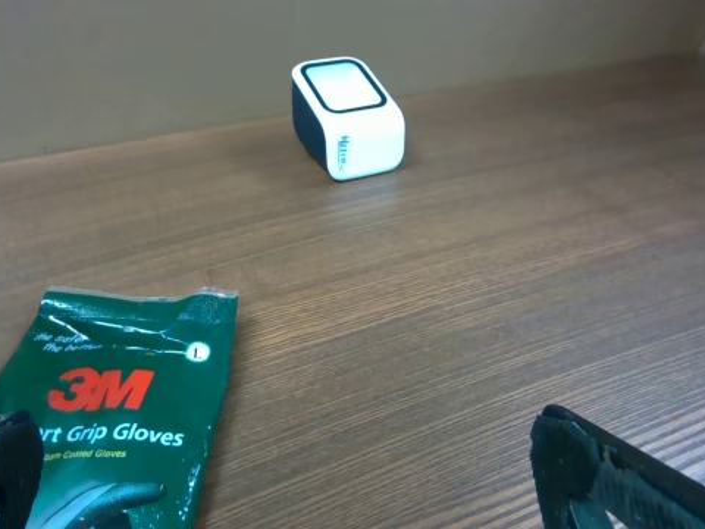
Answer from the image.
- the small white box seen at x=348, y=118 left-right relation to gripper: right
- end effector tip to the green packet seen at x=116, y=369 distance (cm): 21.2
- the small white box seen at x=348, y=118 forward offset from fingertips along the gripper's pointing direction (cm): 40.7
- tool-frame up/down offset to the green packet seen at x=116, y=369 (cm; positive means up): -10.6
